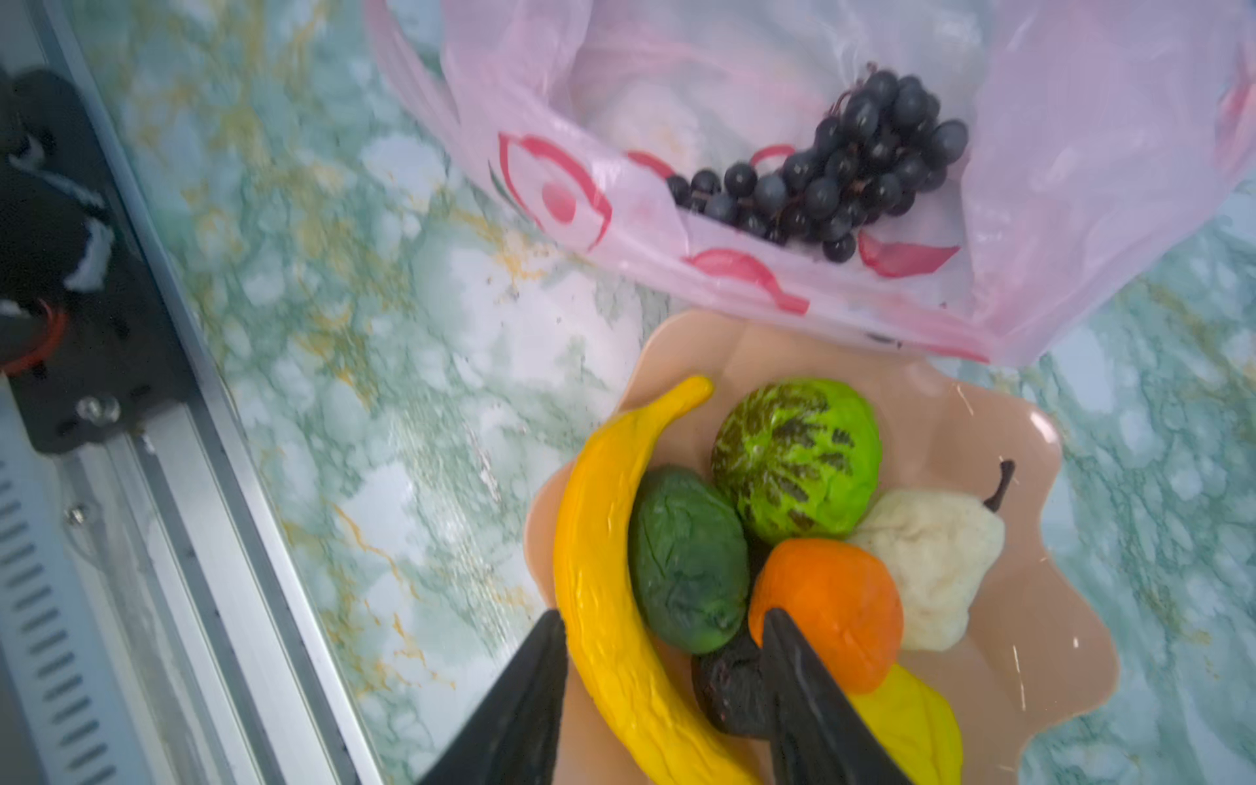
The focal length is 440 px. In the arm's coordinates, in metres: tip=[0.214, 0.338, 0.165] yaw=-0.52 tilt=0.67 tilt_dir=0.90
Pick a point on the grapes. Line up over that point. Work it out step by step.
Grapes: pixel (837, 177)
Going straight down, the gripper lands at: (630, 562)
Gap right in the image ≈ 0.113 m
Gap up in the image ≈ 0.186 m
Image right, in the arm's axes = (cos(yaw), sin(yaw)) = (cos(-0.52), sin(-0.52)) = (0.868, -0.497)
Image up, in the arm's axes = (-sin(yaw), cos(yaw)) = (0.497, 0.868)
Move = gap right × image right + gap up × image up = 0.113 × (0.868, -0.497) + 0.186 × (0.497, 0.868) = (0.191, 0.105) m
Goal = tip + move = (0.214, 0.338) + (0.191, 0.105) = (0.405, 0.443) m
Distance to move = √(0.191² + 0.105²) = 0.218 m
Lined up before the move (within 0.02 m)? 0.218 ≥ 0.02, so no
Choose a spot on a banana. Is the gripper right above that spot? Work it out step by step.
Banana: pixel (606, 545)
Going straight down, the gripper lands at: (630, 562)
Gap right in the image ≈ -0.010 m
Gap up in the image ≈ 0.007 m
Image right, in the arm's axes = (cos(yaw), sin(yaw)) = (cos(-0.52), sin(-0.52)) = (0.868, -0.497)
Image up, in the arm's axes = (-sin(yaw), cos(yaw)) = (0.497, 0.868)
Move = gap right × image right + gap up × image up = -0.010 × (0.868, -0.497) + 0.007 × (0.497, 0.868) = (-0.005, 0.011) m
Goal = tip + move = (0.214, 0.338) + (-0.005, 0.011) = (0.209, 0.349) m
Distance to move = √((-0.005)² + 0.011²) = 0.012 m
Lined up (within 0.02 m)? 0.012 < 0.02, so yes
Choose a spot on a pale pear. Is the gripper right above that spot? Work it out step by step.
Pale pear: pixel (932, 564)
Going straight down, the gripper lands at: (630, 562)
Gap right in the image ≈ 0.125 m
Gap up in the image ≈ 0.000 m
Image right, in the arm's axes = (cos(yaw), sin(yaw)) = (cos(-0.52), sin(-0.52)) = (0.868, -0.497)
Image up, in the arm's axes = (-sin(yaw), cos(yaw)) = (0.497, 0.868)
Move = gap right × image right + gap up × image up = 0.125 × (0.868, -0.497) + 0.000 × (0.497, 0.868) = (0.108, -0.062) m
Goal = tip + move = (0.214, 0.338) + (0.108, -0.062) = (0.322, 0.276) m
Distance to move = √(0.108² + (-0.062)²) = 0.125 m
Lined up (within 0.02 m)? 0.125 ≥ 0.02, so no
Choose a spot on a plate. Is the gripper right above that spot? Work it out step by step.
Plate: pixel (1007, 679)
Going straight down, the gripper lands at: (630, 562)
Gap right in the image ≈ 0.185 m
Gap up in the image ≈ -0.056 m
Image right, in the arm's axes = (cos(yaw), sin(yaw)) = (cos(-0.52), sin(-0.52)) = (0.868, -0.497)
Image up, in the arm's axes = (-sin(yaw), cos(yaw)) = (0.497, 0.868)
Move = gap right × image right + gap up × image up = 0.185 × (0.868, -0.497) + (-0.056) × (0.497, 0.868) = (0.133, -0.141) m
Goal = tip + move = (0.214, 0.338) + (0.133, -0.141) = (0.347, 0.197) m
Distance to move = √(0.133² + (-0.141)²) = 0.194 m
Lined up (within 0.02 m)? 0.194 ≥ 0.02, so no
